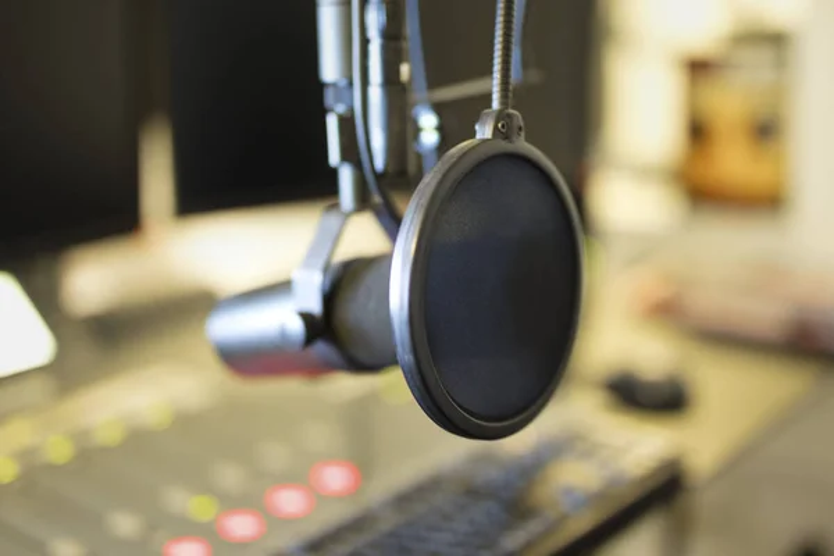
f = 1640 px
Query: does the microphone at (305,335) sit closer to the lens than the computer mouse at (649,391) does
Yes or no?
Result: Yes.
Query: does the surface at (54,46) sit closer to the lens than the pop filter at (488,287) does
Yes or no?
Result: No.
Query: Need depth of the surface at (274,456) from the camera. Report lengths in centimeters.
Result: 126.5 centimeters.
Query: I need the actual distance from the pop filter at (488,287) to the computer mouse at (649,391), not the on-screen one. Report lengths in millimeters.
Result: 611 millimeters.
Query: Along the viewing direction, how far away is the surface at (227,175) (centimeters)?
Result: 125.6 centimeters.
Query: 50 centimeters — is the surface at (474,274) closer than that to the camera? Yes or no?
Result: No.
